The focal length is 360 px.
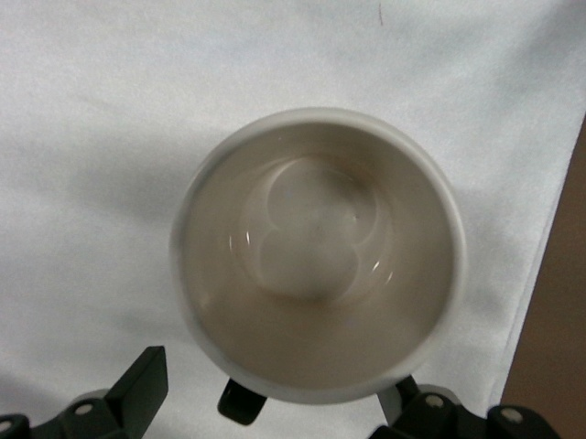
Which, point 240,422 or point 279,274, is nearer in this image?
point 240,422

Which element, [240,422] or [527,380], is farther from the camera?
[527,380]

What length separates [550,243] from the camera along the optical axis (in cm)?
18.9

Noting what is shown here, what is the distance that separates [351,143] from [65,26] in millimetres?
168

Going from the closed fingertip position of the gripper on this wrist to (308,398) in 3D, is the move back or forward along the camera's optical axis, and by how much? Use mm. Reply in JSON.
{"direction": "back", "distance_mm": 40}

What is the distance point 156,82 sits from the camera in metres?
0.19

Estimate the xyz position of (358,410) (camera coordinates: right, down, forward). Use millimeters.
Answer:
(34, 103, 191)

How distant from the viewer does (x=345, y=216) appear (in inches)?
7.46

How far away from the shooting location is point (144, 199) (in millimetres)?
193

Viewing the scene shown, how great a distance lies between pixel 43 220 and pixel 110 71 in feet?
0.30

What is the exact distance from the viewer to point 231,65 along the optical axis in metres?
0.19

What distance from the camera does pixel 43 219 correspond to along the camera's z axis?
19.6cm

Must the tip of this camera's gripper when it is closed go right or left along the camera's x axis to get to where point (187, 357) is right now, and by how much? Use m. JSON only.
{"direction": "left", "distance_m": 0.049}

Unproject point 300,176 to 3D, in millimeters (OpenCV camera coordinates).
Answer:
(3, -23, 190)

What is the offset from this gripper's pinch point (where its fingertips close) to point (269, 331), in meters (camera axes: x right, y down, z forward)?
(0.000, -0.011, -0.008)

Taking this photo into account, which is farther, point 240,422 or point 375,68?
point 375,68

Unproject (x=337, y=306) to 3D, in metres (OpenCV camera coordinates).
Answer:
(0.022, 0.045, 0.186)

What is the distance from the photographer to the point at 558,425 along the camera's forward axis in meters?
0.19

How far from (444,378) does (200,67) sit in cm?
21.2

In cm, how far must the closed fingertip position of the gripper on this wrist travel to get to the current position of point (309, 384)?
4.0

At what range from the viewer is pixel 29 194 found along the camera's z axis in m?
0.20

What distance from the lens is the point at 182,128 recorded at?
19.1 cm

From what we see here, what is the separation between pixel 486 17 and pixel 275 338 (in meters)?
0.19

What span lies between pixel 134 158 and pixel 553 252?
233 mm

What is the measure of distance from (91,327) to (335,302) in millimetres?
137
